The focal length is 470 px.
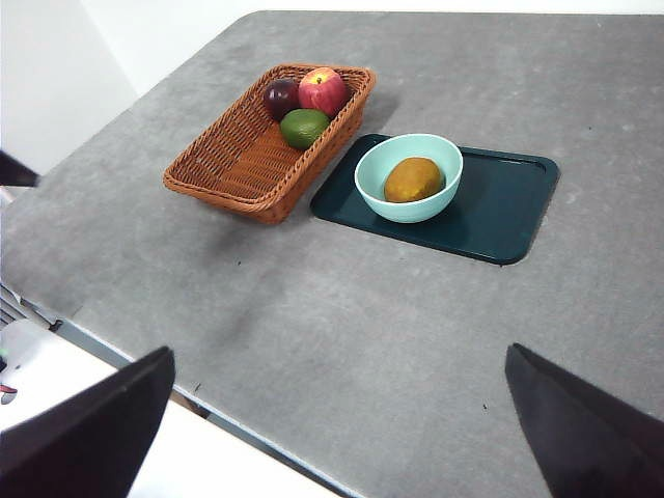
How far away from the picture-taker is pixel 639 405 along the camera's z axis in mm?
366

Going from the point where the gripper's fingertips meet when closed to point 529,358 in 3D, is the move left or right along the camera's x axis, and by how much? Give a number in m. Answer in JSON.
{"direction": "right", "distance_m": 0.043}

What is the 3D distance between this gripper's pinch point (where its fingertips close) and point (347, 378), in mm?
329

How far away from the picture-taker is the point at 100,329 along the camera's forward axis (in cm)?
55.2

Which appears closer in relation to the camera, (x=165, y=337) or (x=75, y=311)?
(x=165, y=337)

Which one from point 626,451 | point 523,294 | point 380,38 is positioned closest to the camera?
point 626,451

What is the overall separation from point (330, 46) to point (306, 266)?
0.527m

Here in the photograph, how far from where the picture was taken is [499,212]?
522 millimetres

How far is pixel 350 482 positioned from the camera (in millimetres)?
379

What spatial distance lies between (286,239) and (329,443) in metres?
0.257

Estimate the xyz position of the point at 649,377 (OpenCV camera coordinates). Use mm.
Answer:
(249, 104, 377)

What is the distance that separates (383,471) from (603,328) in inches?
8.94

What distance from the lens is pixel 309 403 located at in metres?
0.431

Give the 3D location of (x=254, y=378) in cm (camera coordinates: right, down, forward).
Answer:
(-8.4, 12.9, 46.1)

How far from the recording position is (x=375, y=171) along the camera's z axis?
1.823 ft

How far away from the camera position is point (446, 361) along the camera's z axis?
42.6 centimetres

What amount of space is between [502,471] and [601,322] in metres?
0.161

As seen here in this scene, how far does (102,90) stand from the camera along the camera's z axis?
154.5 cm

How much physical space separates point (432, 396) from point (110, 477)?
347 millimetres

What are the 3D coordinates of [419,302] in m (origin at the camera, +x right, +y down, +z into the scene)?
(0.080, 0.056, 0.474)

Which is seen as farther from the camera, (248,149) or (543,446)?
(248,149)

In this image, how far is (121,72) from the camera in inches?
62.07

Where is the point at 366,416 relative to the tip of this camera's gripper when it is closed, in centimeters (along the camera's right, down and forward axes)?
(2.2, 11.8, 28.7)

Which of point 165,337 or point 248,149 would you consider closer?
point 165,337

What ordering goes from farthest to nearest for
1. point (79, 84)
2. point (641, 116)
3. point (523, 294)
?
point (79, 84), point (641, 116), point (523, 294)

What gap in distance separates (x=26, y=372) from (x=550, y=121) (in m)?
0.699

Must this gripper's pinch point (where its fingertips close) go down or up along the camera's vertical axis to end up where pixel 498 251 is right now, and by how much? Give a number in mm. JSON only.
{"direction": "up", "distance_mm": 26}
